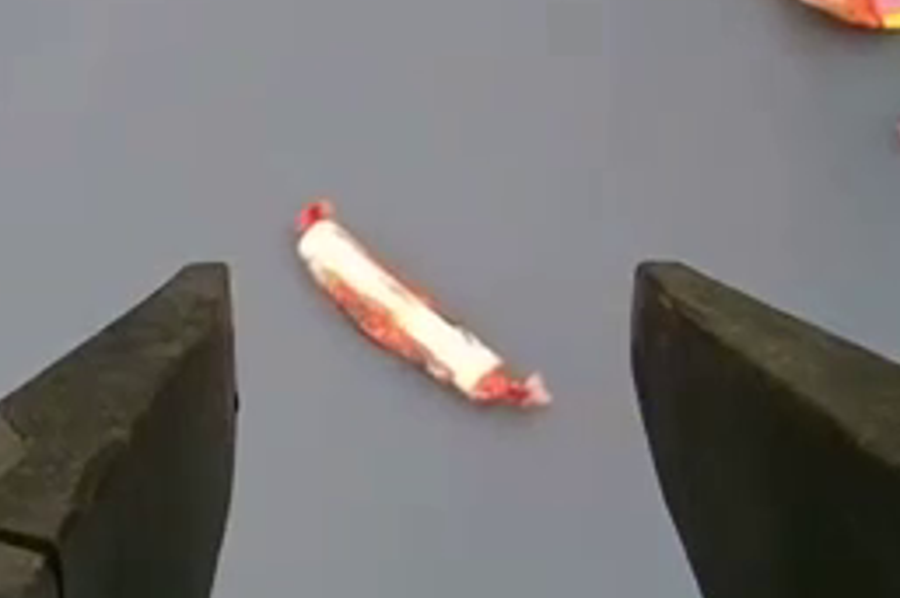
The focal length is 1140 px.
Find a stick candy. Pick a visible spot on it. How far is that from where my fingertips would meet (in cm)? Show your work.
Where the fingertips would meet: at (435, 334), depth ≈ 11.0 cm
Stick candy: at (411, 309), depth ≈ 29.1 cm
Forward = object depth - fingertip depth = 29.1 - 11.0 = 18.1 cm
Right of the fingertips ≈ 1.1 cm
Down from the fingertips ≈ 2.5 cm
Straight-line distance = √(forward² + right² + down²) = √(18.1² + 1.1² + 2.5²) = 18.3 cm
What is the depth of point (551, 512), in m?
0.266
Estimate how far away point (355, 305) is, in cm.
29.7
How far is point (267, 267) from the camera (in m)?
0.311
